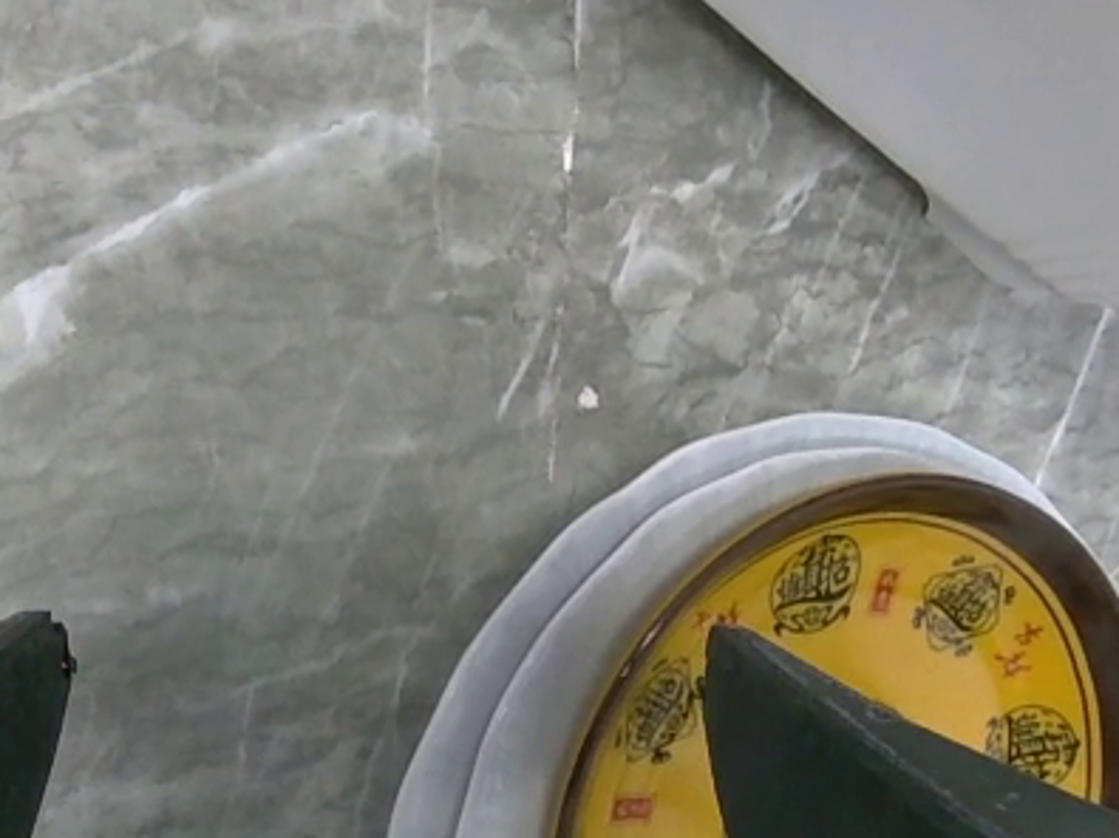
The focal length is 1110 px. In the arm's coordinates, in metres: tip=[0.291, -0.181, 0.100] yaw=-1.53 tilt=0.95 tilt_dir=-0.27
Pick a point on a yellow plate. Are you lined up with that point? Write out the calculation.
Yellow plate: pixel (924, 590)
Where the gripper would land if lowered vertically: (236, 598)
Error right in the picture: about 0.140 m
Error up in the picture: about 0.002 m
Picture right, in the arm's axes = (cos(yaw), sin(yaw)) = (cos(-1.53), sin(-1.53)) = (0.041, -0.999)
Picture up, in the arm's axes = (-sin(yaw), cos(yaw)) = (0.999, 0.041)
Move = error right * picture right + error up * picture up = 0.140 * (0.041, -0.999) + 0.002 * (0.999, 0.041) = (0.008, -0.140) m
Goal = tip + move = (0.291, -0.181) + (0.008, -0.140) = (0.299, -0.321) m
Distance to move = sqrt(0.008^2 + (-0.140)^2) = 0.140 m
Lined up (within 0.02 m)? 0.140 >= 0.02, so no
